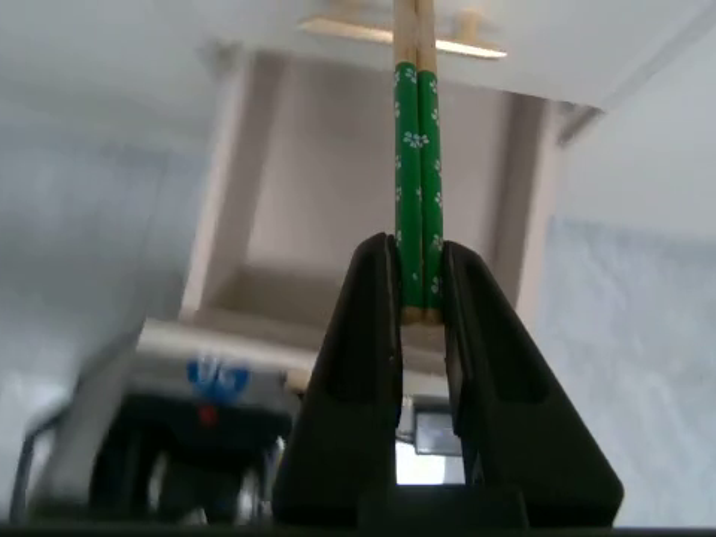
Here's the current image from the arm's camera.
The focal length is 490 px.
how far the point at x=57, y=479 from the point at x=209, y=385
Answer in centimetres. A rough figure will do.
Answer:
About 27 centimetres.
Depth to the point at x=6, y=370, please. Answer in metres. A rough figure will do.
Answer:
The point at x=6, y=370 sits about 1.05 metres away.
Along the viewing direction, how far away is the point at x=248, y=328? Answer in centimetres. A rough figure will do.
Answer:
It's 51 centimetres away.
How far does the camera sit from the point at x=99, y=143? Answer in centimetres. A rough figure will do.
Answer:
The camera is 104 centimetres from the point at x=99, y=143.
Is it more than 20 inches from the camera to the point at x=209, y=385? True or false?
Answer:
True
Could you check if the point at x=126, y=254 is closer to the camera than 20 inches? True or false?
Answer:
False
